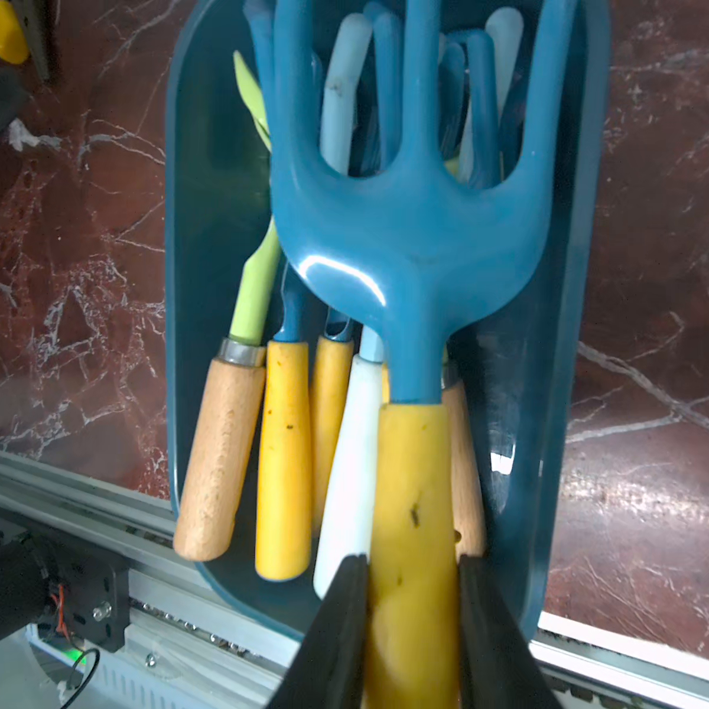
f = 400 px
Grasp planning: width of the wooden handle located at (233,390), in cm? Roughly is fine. 2 centimeters.
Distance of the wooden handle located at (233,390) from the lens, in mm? 166 millimeters.
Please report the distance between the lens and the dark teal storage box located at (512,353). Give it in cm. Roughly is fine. 18 centimeters.
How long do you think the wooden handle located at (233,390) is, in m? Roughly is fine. 0.08 meters.
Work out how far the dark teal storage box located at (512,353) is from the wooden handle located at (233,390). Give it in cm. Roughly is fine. 12 centimeters.
